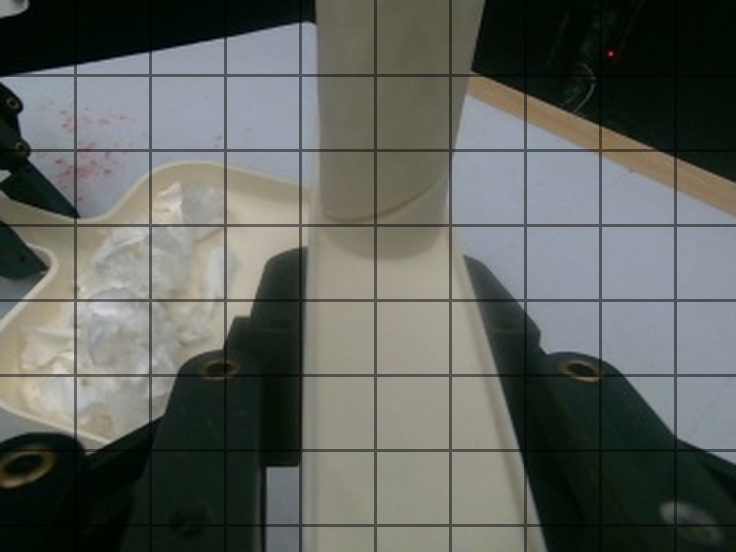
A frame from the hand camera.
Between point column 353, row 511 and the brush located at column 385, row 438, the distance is 1.1 cm.
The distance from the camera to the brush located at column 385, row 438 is 6.8 cm.
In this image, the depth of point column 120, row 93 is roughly 39.6 cm.
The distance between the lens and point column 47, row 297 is 20.9 cm.
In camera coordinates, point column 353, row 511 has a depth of 6.1 cm.
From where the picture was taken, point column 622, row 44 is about 172.9 cm away.
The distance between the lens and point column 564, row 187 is 35.5 cm.
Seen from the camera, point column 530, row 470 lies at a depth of 7.1 cm.
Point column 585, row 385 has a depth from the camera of 7.1 cm.
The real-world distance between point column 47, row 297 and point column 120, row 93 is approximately 25.4 cm.
